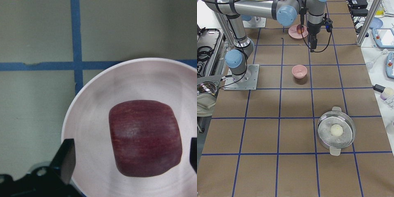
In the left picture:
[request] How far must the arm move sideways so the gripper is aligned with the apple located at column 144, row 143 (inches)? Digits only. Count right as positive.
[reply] +0.4
